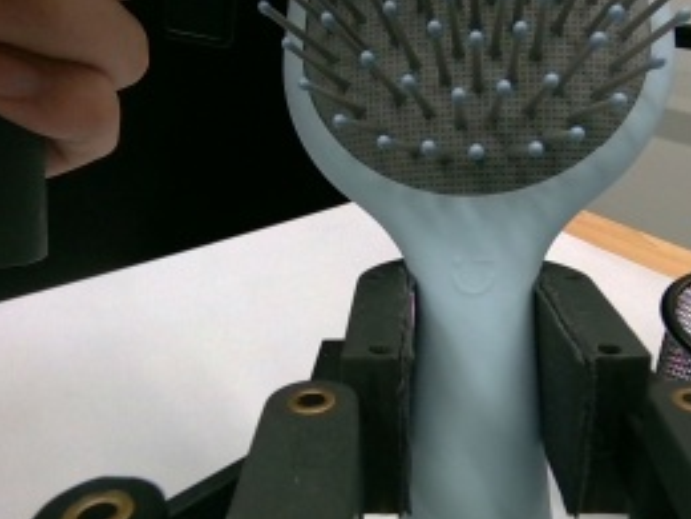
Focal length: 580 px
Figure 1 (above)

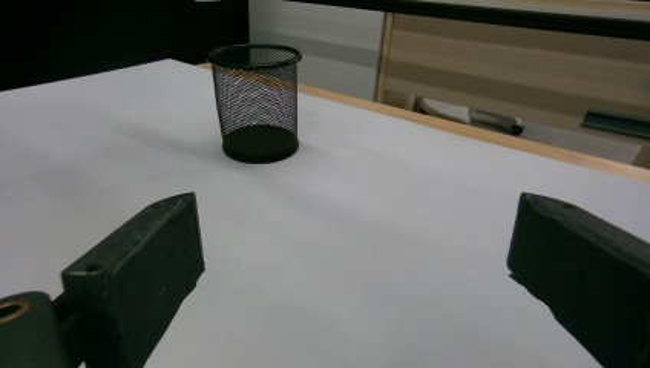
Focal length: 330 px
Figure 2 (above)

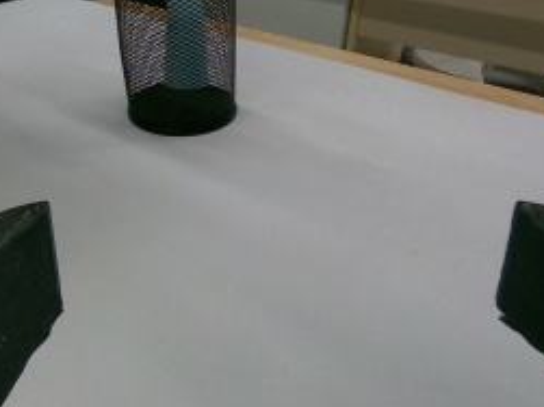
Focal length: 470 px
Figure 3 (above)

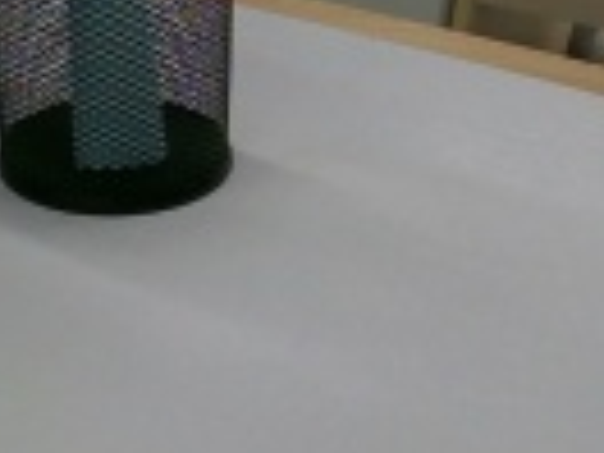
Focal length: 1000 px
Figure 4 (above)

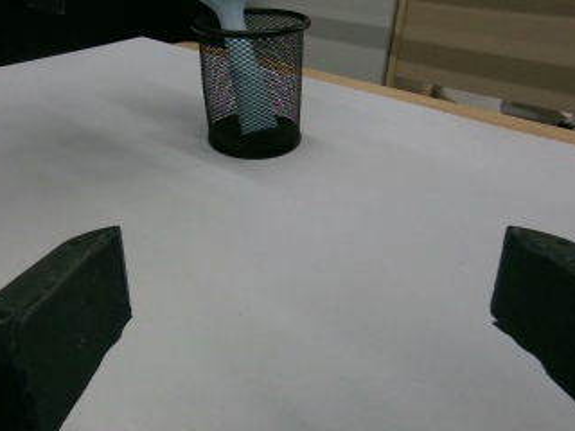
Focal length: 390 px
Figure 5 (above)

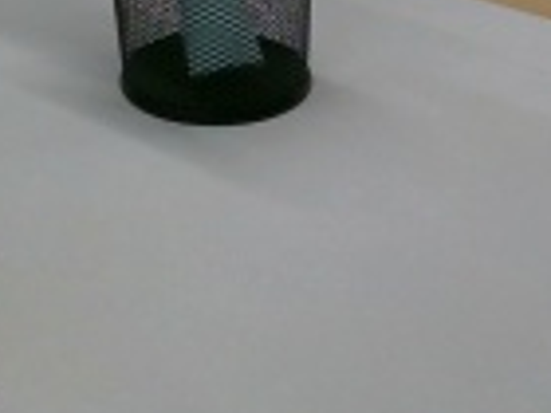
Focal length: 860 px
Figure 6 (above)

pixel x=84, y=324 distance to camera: 9.7 in
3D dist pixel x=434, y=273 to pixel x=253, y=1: 5.0 in
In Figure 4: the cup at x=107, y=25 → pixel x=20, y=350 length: 4.0 in
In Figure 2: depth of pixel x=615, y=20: 31.9 in
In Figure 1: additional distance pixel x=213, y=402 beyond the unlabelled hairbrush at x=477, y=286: 9.3 in
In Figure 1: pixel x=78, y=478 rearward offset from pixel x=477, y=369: 7.8 in
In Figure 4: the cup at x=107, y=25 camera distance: 11.6 in
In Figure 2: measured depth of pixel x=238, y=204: 10.9 in
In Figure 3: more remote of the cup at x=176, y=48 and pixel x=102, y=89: pixel x=102, y=89
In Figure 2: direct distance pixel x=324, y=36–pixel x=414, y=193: 56.8 in
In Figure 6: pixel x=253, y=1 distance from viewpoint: 12.8 in
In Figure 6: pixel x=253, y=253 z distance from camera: 10.8 in
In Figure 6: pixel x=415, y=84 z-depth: 15.0 in
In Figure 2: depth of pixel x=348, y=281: 8.5 in
